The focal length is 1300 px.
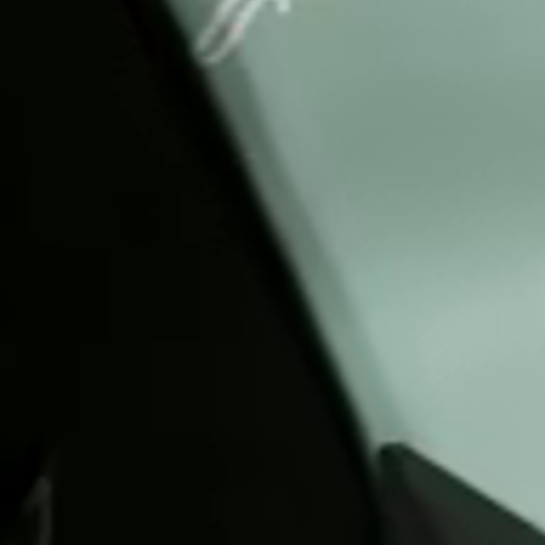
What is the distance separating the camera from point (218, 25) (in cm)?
24.4

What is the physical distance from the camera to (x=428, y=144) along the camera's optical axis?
228 mm

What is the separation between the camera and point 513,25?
21.3cm

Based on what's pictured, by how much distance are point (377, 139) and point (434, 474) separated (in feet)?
0.24

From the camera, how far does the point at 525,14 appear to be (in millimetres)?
211

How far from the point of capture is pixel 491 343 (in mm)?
235

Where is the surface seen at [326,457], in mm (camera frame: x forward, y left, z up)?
(259, -11, -36)

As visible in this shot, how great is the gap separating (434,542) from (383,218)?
83 mm

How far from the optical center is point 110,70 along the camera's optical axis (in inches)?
9.73

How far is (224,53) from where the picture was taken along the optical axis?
24.5 centimetres

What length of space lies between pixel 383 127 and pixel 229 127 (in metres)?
0.03

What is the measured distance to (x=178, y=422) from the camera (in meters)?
0.26

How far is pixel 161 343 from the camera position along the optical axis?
0.852ft

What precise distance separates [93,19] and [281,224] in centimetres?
5.3

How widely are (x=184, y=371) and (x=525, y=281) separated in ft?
0.23

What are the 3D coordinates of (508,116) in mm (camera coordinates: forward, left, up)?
(219, -39, 26)

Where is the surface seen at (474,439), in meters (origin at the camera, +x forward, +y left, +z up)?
(0.244, -0.037, -0.031)
